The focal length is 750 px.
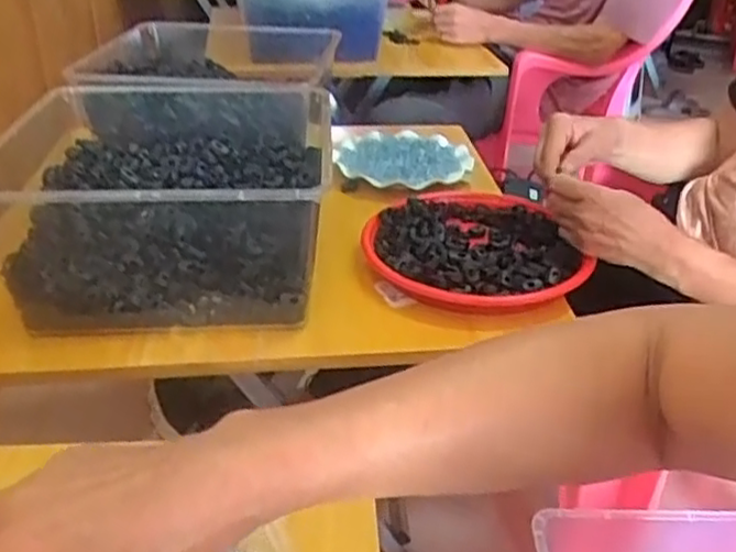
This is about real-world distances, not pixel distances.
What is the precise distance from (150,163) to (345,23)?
0.79 metres

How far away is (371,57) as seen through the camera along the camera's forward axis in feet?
5.00

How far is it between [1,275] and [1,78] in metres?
0.95

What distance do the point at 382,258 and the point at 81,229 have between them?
291 millimetres

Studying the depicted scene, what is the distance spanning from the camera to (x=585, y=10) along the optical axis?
1793mm

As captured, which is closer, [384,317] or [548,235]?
[384,317]

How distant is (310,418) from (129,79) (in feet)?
2.21

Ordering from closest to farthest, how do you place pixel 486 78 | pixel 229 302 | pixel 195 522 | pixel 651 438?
1. pixel 195 522
2. pixel 651 438
3. pixel 229 302
4. pixel 486 78

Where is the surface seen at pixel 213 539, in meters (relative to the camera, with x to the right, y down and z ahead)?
(-0.062, 0.106, 0.304)

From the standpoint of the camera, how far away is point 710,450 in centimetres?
32.9

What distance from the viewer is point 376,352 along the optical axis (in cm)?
66.0

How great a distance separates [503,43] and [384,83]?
36.8cm

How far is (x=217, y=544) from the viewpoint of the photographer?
1.001ft

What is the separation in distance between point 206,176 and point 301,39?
49.5cm

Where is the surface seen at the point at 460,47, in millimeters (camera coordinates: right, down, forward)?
(210, -518, 1686)

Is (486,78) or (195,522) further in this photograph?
(486,78)

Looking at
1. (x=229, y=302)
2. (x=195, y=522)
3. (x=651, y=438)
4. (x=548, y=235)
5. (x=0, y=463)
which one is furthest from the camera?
(x=548, y=235)

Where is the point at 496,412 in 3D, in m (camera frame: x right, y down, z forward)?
(0.058, 0.062, 0.337)

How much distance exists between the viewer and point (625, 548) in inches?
31.88

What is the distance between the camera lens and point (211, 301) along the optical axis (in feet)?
2.30

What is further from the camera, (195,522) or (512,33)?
(512,33)

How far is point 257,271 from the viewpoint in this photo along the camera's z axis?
73.3 centimetres

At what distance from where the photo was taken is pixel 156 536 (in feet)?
0.97
